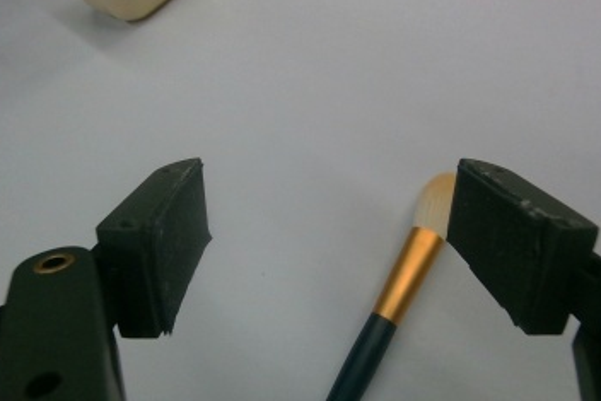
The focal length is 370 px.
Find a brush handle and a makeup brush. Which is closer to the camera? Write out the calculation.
Brush handle: at (362, 360), depth ≈ 14.9 cm
Makeup brush: at (427, 234), depth ≈ 16.9 cm
Depths: 14.9 < 16.9
Closer: brush handle
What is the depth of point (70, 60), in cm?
31.7
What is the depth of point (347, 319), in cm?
16.6
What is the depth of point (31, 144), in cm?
27.0
